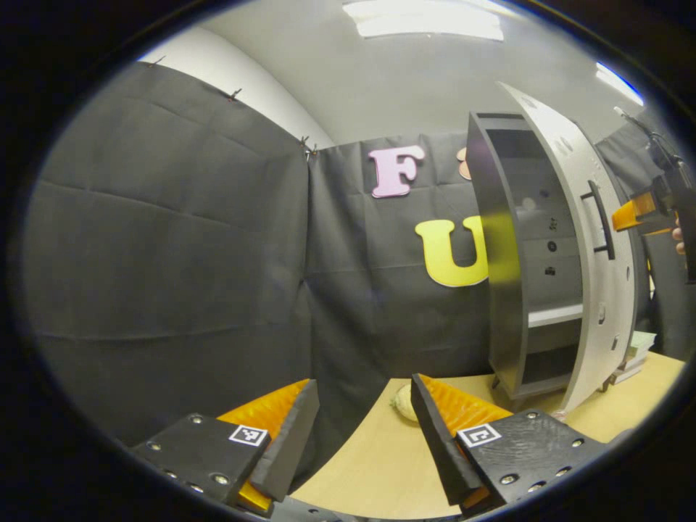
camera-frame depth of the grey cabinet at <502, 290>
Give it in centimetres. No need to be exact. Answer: 54
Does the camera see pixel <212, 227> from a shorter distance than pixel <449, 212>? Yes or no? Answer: yes
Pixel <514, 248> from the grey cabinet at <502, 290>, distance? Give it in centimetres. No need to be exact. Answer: 18
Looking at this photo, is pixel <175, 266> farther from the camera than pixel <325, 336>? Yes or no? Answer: no
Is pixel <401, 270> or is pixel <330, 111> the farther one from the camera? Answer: pixel <330, 111>
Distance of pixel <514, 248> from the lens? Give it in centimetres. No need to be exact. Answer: 43
